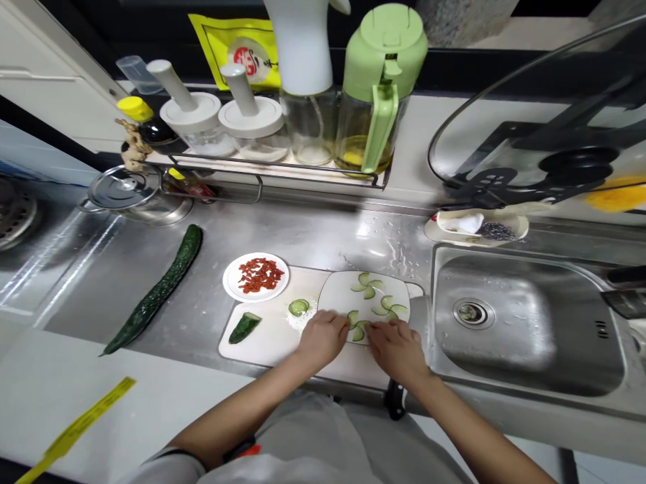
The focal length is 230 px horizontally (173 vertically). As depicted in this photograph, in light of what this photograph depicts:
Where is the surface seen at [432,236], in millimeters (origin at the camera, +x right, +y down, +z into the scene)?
(266, -18, 564)

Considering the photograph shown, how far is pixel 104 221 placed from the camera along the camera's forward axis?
0.64 metres

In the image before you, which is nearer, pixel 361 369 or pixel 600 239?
pixel 361 369

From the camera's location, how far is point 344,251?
55.5 cm

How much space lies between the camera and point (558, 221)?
20.57 inches

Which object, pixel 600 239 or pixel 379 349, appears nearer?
pixel 379 349

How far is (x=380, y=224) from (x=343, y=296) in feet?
0.84

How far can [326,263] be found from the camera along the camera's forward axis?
54.2cm

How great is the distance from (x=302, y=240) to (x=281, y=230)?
0.224ft

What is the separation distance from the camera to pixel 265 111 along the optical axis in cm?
26.7

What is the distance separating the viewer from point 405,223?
1.909ft

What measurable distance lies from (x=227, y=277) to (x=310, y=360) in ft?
0.94

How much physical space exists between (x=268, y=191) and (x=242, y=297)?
0.37 m

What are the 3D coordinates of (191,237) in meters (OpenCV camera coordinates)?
(-0.325, -0.014, 0.556)

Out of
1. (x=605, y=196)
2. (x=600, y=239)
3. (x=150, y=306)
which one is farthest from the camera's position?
(x=600, y=239)

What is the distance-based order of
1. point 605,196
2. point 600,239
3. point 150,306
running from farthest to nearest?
1. point 600,239
2. point 150,306
3. point 605,196

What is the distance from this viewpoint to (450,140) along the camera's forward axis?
1.166 ft

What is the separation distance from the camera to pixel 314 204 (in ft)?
2.03

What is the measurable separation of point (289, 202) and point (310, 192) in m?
0.07

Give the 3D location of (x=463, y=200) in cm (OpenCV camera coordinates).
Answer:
(25.6, -10.1, 42.2)

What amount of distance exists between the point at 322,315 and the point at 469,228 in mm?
386

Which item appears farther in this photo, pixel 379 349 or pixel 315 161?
pixel 379 349

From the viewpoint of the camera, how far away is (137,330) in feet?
1.60
